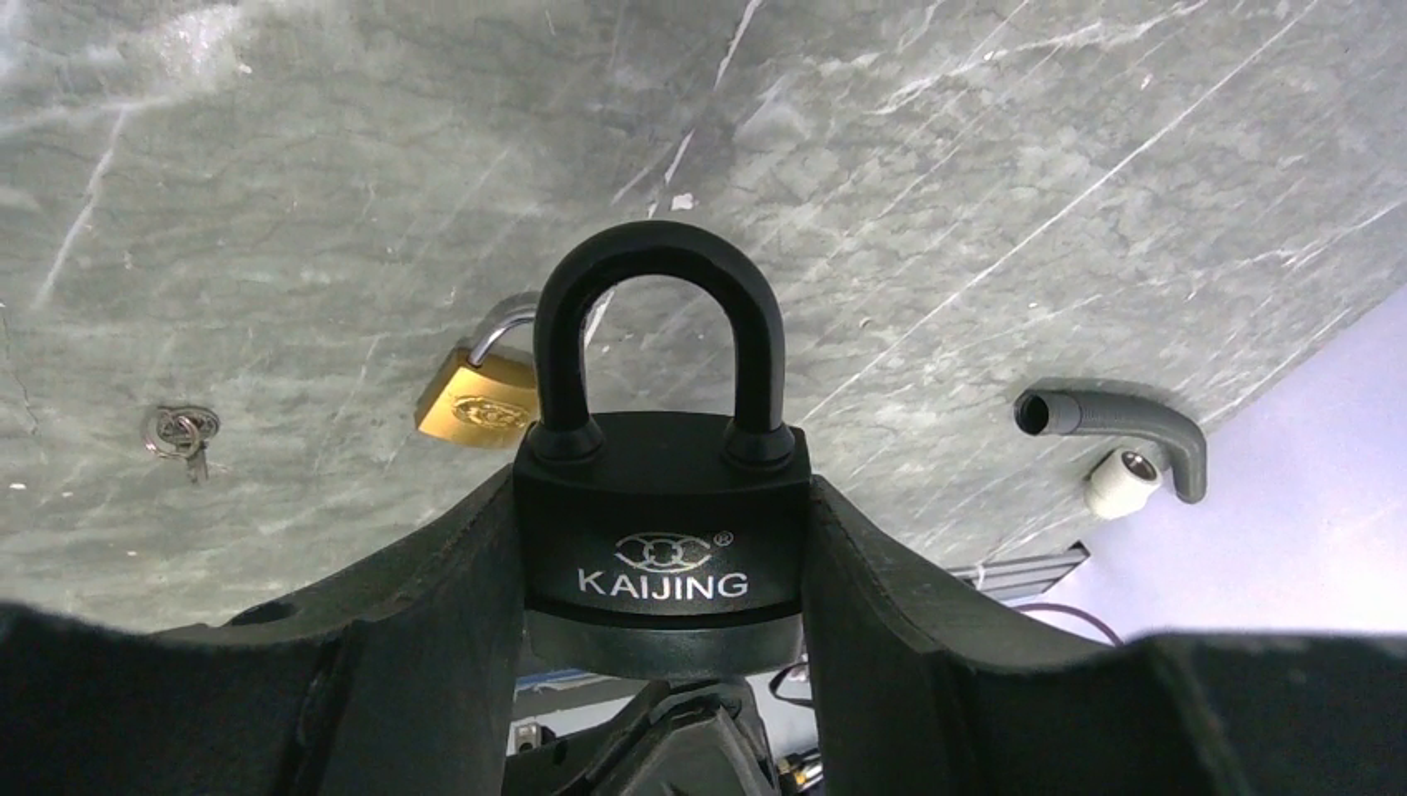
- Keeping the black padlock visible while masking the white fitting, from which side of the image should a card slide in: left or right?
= right
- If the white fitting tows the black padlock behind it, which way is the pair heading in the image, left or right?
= right
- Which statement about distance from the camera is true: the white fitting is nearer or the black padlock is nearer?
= the black padlock is nearer
